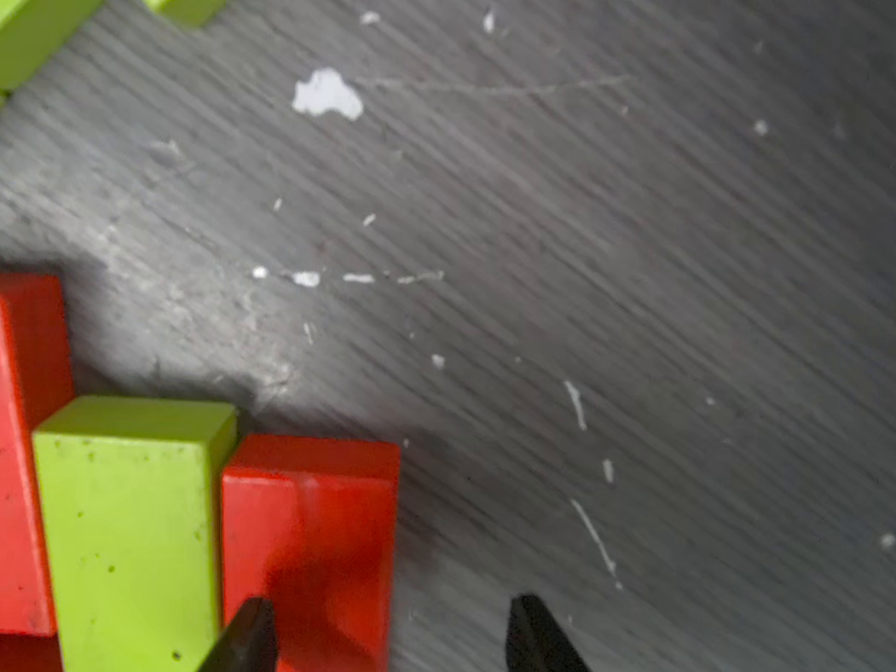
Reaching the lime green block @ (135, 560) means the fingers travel five centimetres to the left, one centimetre up and zero centimetres forward.
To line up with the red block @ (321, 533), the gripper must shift left.
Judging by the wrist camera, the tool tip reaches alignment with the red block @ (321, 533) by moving up.
